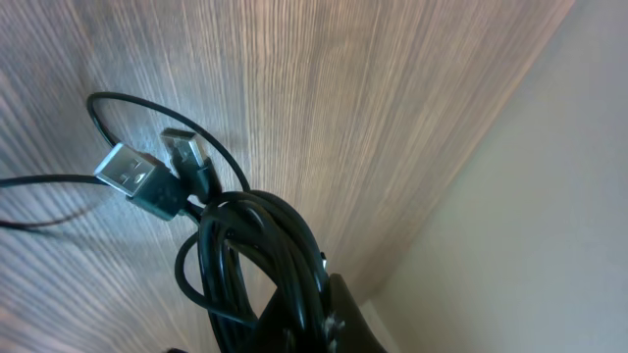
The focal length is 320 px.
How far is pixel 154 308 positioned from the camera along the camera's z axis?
38.8 centimetres

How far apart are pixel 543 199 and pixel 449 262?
0.844 feet

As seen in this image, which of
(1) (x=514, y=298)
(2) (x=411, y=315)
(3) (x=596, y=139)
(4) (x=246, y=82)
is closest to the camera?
(4) (x=246, y=82)

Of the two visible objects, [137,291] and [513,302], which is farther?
[513,302]

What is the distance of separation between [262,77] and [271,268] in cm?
17.4

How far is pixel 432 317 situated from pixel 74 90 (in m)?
0.826

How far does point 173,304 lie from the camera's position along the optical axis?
0.404 m

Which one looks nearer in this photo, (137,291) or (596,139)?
(137,291)

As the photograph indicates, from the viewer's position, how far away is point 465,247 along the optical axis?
61.3 cm

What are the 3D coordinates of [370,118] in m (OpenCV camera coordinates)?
(0.056, -0.060, 0.322)

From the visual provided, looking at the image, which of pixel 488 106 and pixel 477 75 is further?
pixel 488 106

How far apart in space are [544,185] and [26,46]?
0.558 meters

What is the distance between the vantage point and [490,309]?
23.86 inches

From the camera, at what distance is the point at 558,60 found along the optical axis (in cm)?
39.1

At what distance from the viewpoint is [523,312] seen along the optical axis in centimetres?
54.1

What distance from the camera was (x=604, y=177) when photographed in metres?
0.383

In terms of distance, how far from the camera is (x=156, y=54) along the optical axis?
0.180 meters

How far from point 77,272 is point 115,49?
0.698ft

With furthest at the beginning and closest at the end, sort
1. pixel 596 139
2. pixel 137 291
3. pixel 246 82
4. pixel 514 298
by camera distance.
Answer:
pixel 514 298
pixel 596 139
pixel 137 291
pixel 246 82

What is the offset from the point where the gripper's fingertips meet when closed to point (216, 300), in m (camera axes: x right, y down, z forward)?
(-0.033, 0.009, 0.015)

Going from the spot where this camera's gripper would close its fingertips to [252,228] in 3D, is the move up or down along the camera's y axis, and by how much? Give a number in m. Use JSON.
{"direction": "up", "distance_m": 0.019}

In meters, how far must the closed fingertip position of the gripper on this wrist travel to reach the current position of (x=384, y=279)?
0.858

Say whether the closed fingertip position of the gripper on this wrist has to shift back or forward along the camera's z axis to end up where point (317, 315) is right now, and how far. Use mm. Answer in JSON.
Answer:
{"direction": "back", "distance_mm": 23}

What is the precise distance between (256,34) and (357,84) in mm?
108

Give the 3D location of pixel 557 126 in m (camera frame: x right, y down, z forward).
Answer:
(0.319, -0.066, 0.413)

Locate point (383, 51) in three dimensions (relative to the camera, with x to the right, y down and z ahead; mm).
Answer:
(57, -105, 265)

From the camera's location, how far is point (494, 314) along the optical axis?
60.0 cm
